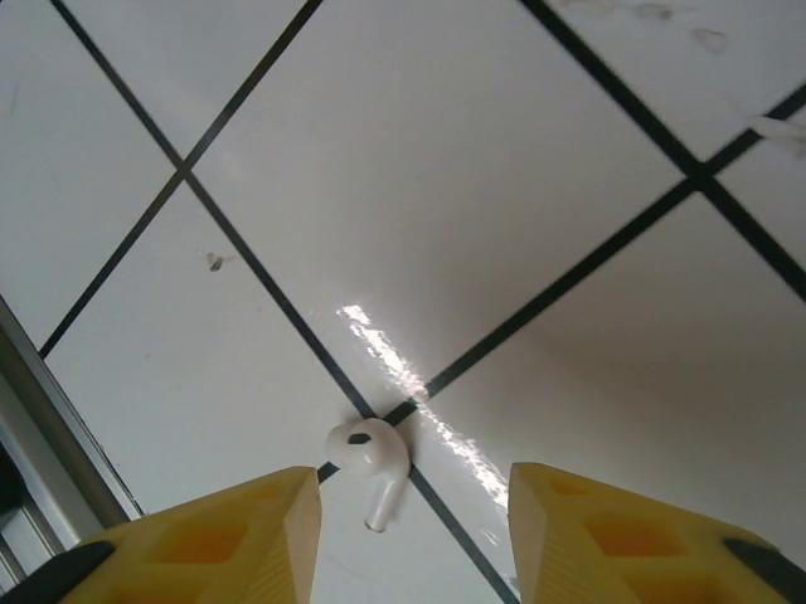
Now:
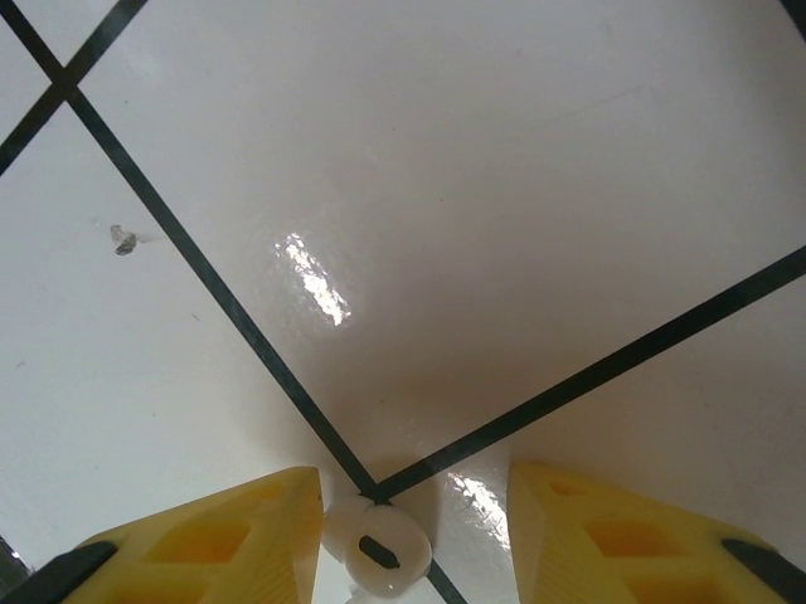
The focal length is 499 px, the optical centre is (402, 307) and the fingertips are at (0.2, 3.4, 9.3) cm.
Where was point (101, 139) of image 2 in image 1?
[203, 200]
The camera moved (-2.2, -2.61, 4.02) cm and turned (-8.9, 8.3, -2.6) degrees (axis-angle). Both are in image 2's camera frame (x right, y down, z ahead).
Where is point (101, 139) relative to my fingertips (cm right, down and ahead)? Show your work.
In image 1: (203, 200)
Lens distortion: small
Without the rotation = (203, 200) rotated by (8.9, -8.3, 2.6) degrees = (108, 92)
Disparity in y = 92 − 139 = -47 px
Pixels from centre = 92 − 307 = -215 px
Depth = (focal length × move down − pixels from centre × move ahead) / disparity = (499 × (-2.61) − (-215) × 4.02) / (-47) = (-1302.39 − (-864.3)) / (-47) = -438.09 / (-47) = 9.3 cm
Right of the camera = (x − centre x) × depth / focal length = (101 − 402) × 9.3 / 499 = -5.6 cm
Down from the camera = (y − centre y) × depth / focal length = (139 − 307) × 9.3 / 499 = -3.1 cm
From the fingertips = (right, down, depth) − fingertips = (-5.6, -3.1, 9.3) − (0.2, 3.4, 9.3) = (-5.8, -6.5, 0.0) cm
Is that point where the fingertips would close? no
